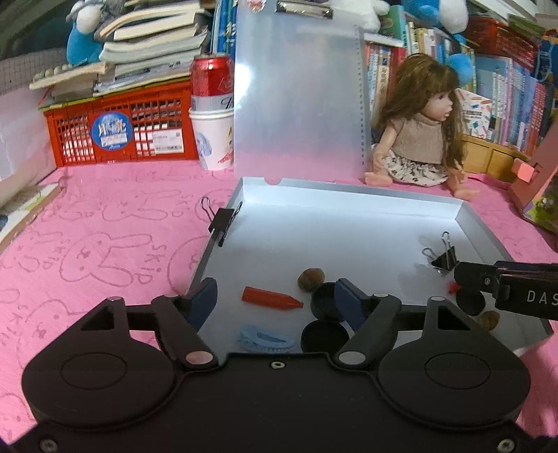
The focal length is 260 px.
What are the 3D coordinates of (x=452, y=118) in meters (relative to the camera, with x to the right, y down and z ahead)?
(0.302, -0.176, 0.351)

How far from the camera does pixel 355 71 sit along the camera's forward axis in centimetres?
37.6

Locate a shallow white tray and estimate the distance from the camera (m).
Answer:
(348, 190), 0.301 m

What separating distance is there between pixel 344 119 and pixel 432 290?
0.977 ft

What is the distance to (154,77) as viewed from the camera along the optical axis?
13.49 inches

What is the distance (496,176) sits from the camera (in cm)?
45.5

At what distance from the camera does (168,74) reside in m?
0.341

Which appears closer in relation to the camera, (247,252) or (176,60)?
(247,252)

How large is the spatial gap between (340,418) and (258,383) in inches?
0.82

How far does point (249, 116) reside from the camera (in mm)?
370

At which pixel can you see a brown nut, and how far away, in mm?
(310, 279), 199 mm

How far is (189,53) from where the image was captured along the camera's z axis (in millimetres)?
338

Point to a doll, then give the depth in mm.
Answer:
(414, 139), 379 mm

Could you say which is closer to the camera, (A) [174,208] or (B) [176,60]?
(A) [174,208]

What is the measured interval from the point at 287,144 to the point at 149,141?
258mm

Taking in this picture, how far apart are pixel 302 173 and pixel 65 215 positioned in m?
0.362

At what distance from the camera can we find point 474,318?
0.170 meters

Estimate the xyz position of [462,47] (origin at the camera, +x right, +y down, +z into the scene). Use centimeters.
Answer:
(41.4, -38.6, 37.3)

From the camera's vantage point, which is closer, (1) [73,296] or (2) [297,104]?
(1) [73,296]

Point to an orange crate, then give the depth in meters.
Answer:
(119,132), 0.417 meters

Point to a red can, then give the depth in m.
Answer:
[213,105], 0.339 m

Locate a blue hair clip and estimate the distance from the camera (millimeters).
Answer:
(265, 340), 158 millimeters

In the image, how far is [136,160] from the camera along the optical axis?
444 millimetres
